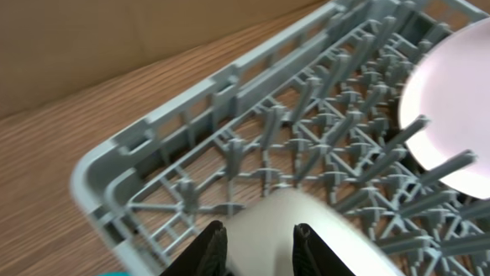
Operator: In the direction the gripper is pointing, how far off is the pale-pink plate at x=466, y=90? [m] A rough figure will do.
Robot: 0.20 m more.
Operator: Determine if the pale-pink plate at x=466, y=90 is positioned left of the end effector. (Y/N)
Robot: N
